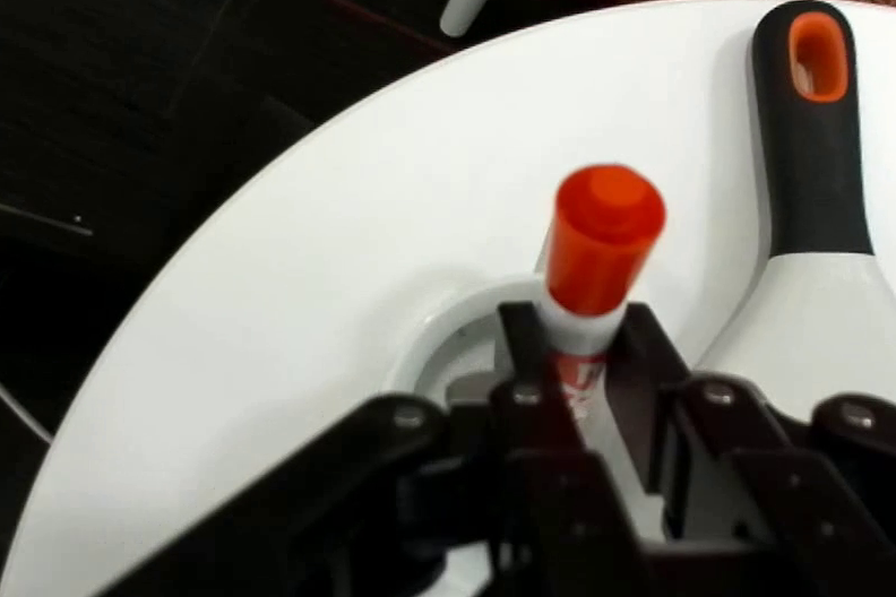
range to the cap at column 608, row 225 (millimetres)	126
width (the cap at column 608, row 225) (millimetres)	16
